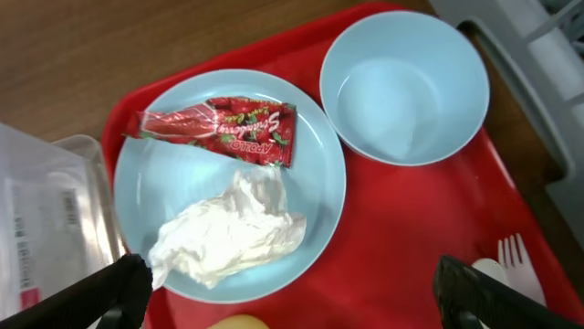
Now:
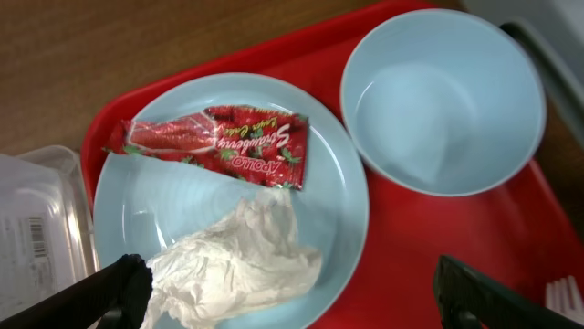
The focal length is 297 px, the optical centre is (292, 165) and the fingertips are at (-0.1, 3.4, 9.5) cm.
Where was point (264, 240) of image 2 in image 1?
[256, 202]
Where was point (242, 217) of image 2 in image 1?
[237, 184]
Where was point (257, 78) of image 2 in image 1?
[250, 73]
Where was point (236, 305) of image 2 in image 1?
[235, 260]
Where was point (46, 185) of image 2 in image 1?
[73, 169]
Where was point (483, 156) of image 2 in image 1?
[443, 132]
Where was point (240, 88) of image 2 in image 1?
[236, 82]
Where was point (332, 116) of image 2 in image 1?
[316, 104]
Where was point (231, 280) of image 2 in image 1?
[231, 239]
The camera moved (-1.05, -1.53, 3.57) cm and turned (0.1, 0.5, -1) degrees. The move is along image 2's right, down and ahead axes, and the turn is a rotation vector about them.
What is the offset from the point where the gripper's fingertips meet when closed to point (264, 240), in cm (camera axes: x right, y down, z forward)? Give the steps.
Same point in image 1: (256, 202)
Lens distortion: small
Without the rotation = (256, 202) rotated by (-0.1, -0.5, 1) degrees = (253, 202)
Disparity in y = 202 - 240 = -38 px
Pixels from centre = 202 - 165 = 37 px
Depth = (focal length * move down - pixels from centre * move ahead) / disparity = (297 * (-1.53) - 37 * 3.57) / (-38) = (-454.41 - 132.09) / (-38) = -586.5 / (-38) = 15.4 cm
Right of the camera = (x - centre x) * depth / focal length = (264 - 292) * 15.4 / 297 = -1.5 cm
Down from the camera = (y - centre y) * depth / focal length = (240 - 165) * 15.4 / 297 = 3.9 cm
Offset = (right, down, depth) - fingertips = (-1.5, 3.9, 15.4) - (-0.1, 3.4, 9.5) = (-1.4, 0.5, 5.9) cm
Between the fingers? no
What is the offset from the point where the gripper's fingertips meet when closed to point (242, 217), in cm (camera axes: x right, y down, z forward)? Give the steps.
Same point in image 1: (237, 184)
Lens distortion: small
Without the rotation = (237, 184) rotated by (-0.1, -0.5, 1) degrees = (234, 184)
Disparity in y = 184 - 217 = -33 px
Pixels from centre = 184 - 165 = 19 px
Depth = (focal length * move down - pixels from centre * move ahead) / disparity = (297 * (-1.53) - 19 * 3.57) / (-33) = (-454.41 - 67.83) / (-33) = -522.24 / (-33) = 15.8 cm
Right of the camera = (x - centre x) * depth / focal length = (242 - 292) * 15.8 / 297 = -2.7 cm
Down from the camera = (y - centre y) * depth / focal length = (217 - 165) * 15.8 / 297 = 2.8 cm
Offset = (right, down, depth) - fingertips = (-2.7, 2.8, 15.8) - (-0.1, 3.4, 9.5) = (-2.6, -0.6, 6.3) cm
Between the fingers? no
